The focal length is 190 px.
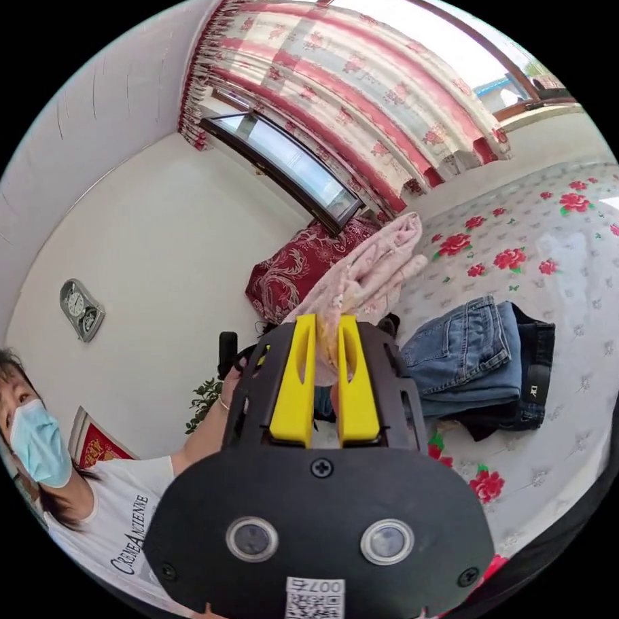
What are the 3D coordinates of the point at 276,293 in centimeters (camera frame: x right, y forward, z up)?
(-17.6, 101.5, 8.9)

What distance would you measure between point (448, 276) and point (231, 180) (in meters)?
1.87

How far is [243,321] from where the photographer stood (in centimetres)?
132.5

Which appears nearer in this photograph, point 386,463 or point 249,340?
point 386,463

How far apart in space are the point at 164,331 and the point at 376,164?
1.77 m

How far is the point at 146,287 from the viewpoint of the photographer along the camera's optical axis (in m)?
1.04

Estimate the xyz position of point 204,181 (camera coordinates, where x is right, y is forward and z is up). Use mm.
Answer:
(-933, 1332, 1145)

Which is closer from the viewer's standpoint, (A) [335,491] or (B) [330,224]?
(A) [335,491]

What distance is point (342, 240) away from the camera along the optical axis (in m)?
1.21

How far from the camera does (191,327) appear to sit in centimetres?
116.3

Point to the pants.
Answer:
(376,270)

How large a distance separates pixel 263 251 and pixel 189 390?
1168 millimetres

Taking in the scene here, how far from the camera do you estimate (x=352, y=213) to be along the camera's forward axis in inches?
50.34

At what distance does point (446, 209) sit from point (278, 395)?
1583mm

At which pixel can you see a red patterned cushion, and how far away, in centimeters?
[293, 267], 109.0 centimeters

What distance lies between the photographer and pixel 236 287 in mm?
1358

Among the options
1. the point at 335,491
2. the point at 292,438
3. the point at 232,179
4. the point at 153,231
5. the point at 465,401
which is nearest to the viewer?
the point at 335,491

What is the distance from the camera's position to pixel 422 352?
0.37 meters

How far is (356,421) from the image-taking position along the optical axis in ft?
0.19
